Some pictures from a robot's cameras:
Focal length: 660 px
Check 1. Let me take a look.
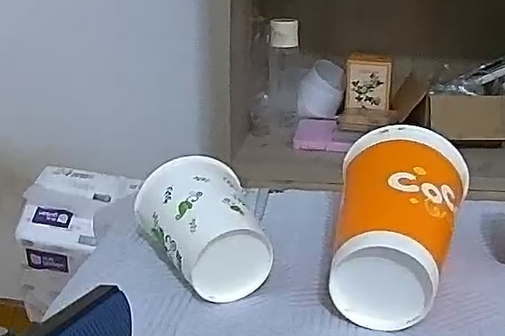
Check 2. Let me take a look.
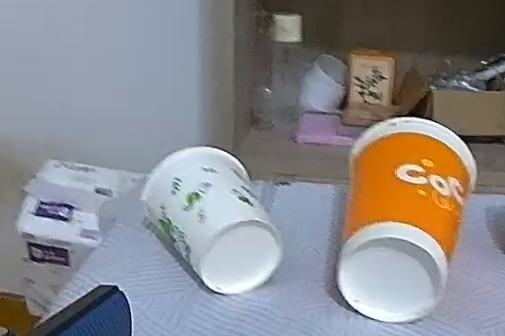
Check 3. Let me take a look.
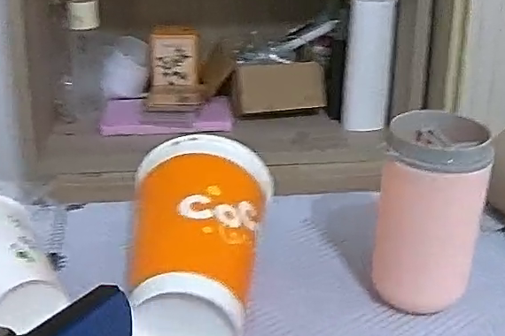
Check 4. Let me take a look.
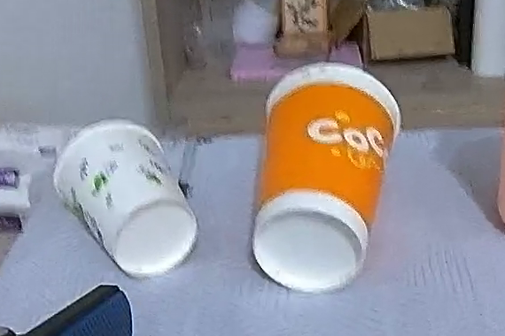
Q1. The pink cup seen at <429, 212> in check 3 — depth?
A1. approx. 36.2cm

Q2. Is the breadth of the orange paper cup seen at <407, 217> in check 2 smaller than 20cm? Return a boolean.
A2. true

